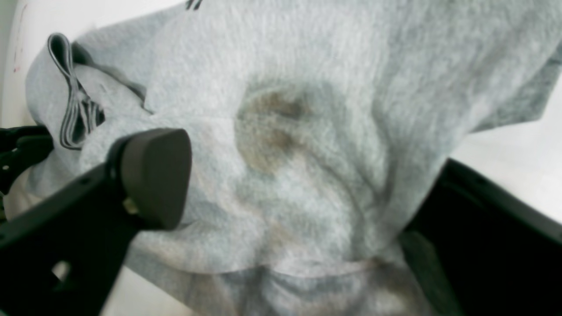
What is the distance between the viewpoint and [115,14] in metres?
0.245

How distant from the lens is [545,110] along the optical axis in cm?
8.4

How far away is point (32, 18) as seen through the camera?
1.238 ft

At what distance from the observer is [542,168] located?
94 millimetres

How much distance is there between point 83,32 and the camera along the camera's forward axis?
28.5 centimetres

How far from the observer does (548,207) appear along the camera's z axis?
3.70 inches

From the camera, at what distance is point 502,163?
0.297 feet

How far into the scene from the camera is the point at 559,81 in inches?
2.93

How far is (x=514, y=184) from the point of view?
3.85 inches
